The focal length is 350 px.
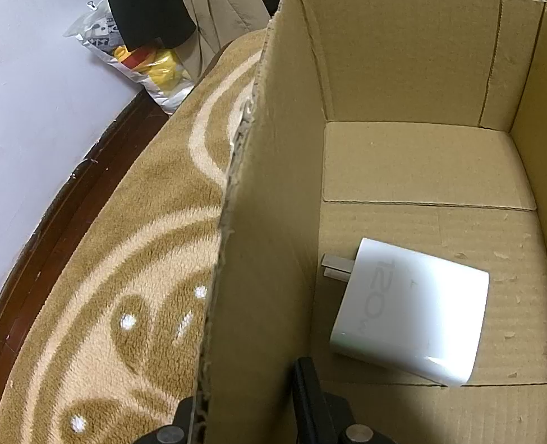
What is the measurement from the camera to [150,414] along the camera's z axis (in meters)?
0.162

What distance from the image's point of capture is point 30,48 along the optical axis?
671 millimetres

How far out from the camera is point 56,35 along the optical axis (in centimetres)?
72.5

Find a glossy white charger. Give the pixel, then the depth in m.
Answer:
(411, 311), 0.130 m

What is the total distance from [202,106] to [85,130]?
2.624 feet

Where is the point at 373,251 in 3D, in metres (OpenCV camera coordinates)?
(0.044, 0.012, 0.147)

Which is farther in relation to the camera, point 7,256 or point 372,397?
point 7,256

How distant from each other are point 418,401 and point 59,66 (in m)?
1.066

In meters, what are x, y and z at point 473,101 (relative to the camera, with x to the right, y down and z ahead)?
(0.127, -0.082, 0.187)

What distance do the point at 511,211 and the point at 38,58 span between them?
103.5 centimetres

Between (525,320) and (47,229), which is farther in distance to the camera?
(47,229)

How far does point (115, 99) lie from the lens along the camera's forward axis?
99.7 cm

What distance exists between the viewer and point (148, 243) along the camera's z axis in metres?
0.235

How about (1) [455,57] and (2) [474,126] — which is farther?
(2) [474,126]

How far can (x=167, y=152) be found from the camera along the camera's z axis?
29.6 cm

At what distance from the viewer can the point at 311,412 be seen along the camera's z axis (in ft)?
0.257

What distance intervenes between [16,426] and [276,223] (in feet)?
0.805

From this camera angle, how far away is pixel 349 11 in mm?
156
